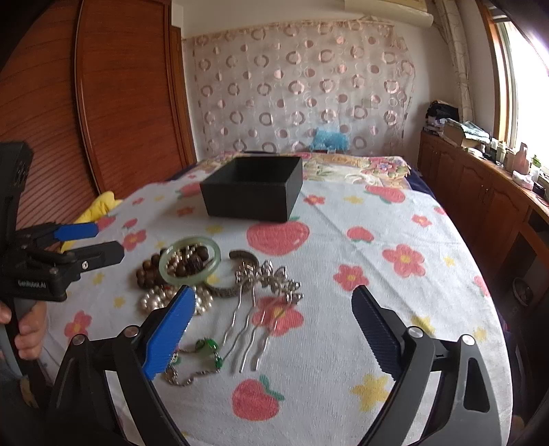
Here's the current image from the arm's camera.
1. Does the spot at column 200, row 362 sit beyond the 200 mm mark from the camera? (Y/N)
N.
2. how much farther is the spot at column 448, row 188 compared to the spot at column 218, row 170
~896 mm.
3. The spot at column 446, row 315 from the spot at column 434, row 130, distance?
~2106 mm.
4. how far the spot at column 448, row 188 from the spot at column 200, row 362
~1861 mm.
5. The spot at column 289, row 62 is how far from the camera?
~1546 mm.
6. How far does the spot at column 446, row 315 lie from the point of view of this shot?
~139 mm.
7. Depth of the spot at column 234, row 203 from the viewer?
~288 mm.
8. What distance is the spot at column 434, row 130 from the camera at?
~1381 mm.
